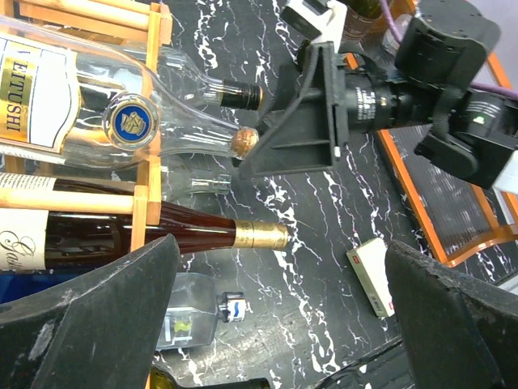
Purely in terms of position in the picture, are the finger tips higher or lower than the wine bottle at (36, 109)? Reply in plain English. The finger tips are lower in the picture.
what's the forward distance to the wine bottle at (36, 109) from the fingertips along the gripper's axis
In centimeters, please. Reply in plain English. In the pointing direction, the distance still to close between the jaws and the wine bottle at (36, 109) is 8.9 centimeters.
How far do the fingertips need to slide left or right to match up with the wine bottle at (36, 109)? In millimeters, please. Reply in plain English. For the fingers to line up with the wine bottle at (36, 109), the hand should shift 144 millimeters to the left.
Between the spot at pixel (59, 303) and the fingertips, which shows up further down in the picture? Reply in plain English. The spot at pixel (59, 303) is further down in the picture.
